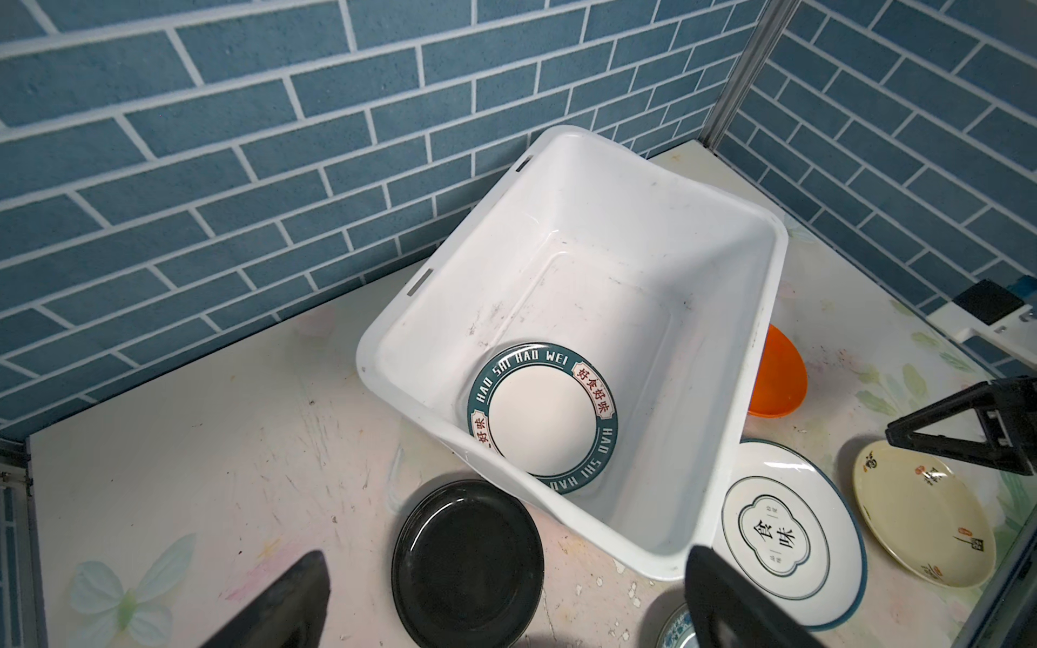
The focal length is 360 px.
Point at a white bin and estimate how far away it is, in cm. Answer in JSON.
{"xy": [606, 257], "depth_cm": 56.2}
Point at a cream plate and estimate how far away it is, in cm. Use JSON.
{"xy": [920, 507], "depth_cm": 43.3}
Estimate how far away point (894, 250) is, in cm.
61.4
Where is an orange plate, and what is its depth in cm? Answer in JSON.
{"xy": [779, 392], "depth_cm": 47.9}
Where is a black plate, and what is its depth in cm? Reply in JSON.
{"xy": [470, 552], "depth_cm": 37.1}
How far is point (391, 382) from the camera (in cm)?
30.2
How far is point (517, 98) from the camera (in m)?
0.458
